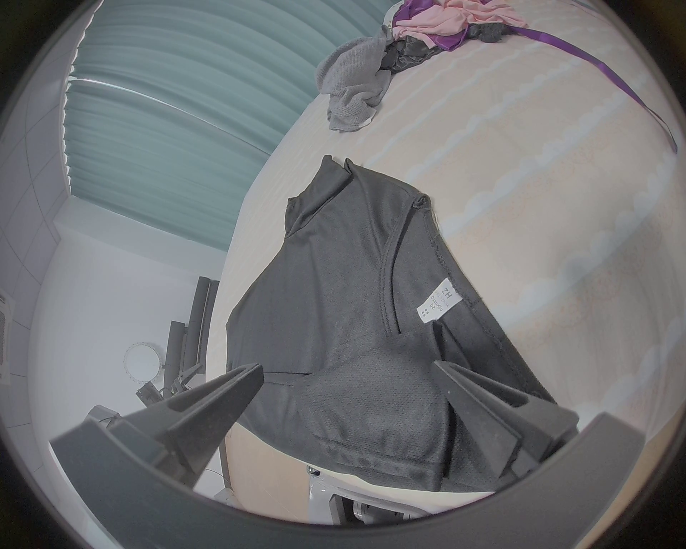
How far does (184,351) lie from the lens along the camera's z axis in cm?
160.6

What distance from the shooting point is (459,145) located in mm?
136

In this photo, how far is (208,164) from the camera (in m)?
1.354

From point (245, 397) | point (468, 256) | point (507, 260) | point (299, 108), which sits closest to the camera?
point (245, 397)

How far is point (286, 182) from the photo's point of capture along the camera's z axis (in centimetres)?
49.9

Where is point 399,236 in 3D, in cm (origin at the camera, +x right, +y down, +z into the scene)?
(5.0, -3.3, 15.6)

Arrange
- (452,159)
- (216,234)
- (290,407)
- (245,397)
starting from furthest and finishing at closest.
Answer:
(216,234) > (290,407) > (452,159) > (245,397)

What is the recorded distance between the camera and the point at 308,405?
0.160 metres

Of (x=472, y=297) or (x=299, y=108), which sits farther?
(x=299, y=108)

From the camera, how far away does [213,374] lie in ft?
1.932

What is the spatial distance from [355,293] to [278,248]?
244 millimetres

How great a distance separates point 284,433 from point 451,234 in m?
0.309

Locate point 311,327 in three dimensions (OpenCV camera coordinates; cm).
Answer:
(-3.7, 6.4, 21.4)

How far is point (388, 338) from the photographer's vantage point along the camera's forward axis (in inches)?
5.47

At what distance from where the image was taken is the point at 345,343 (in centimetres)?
16.9

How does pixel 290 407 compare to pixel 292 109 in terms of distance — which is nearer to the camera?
pixel 290 407

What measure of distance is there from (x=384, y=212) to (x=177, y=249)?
2.782m

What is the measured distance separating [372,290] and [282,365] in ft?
0.588

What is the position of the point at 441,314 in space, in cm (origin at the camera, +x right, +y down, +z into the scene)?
(6.8, 2.7, 11.5)

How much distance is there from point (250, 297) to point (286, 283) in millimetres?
177

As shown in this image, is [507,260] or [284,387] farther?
[284,387]

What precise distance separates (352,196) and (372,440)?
0.246m

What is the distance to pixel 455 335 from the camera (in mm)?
106
